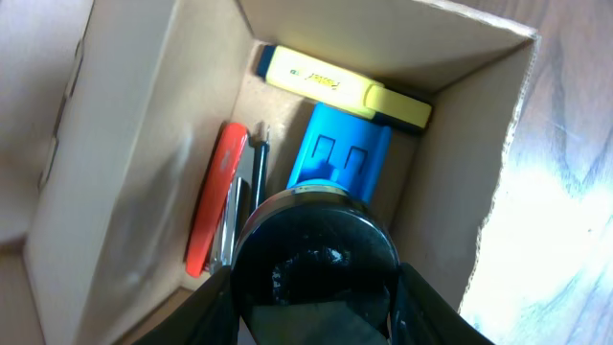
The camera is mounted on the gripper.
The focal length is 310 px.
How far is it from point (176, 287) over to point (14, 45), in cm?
approx. 20.7 cm
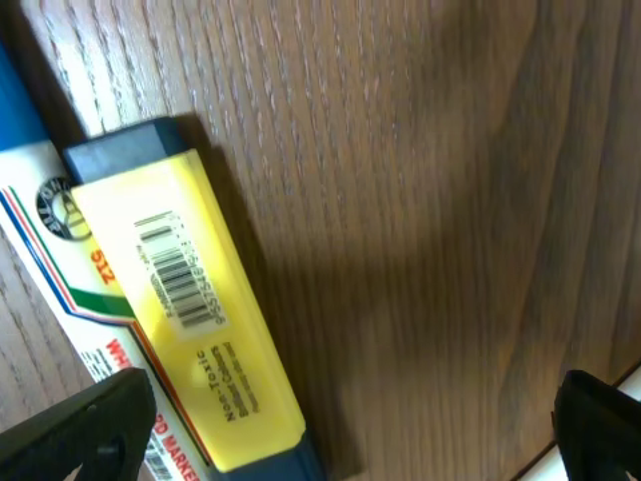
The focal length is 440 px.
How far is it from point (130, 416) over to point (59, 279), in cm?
approx. 3.2 cm
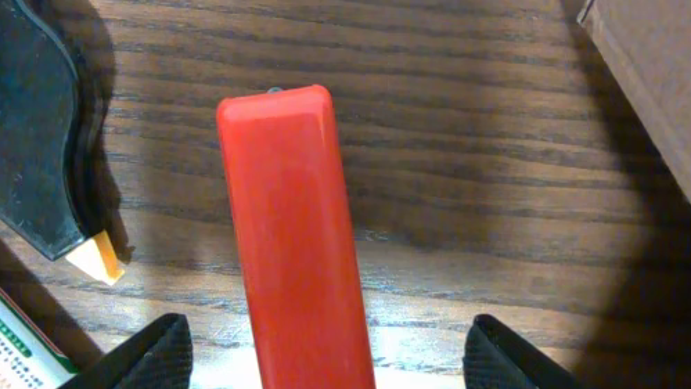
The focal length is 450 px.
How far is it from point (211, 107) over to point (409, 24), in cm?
approx. 5.3 cm
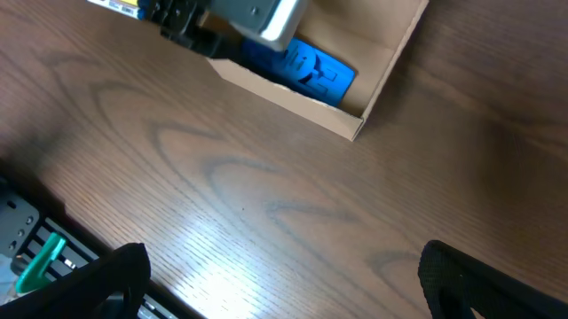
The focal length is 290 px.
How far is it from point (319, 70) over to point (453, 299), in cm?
approx. 31.7 cm
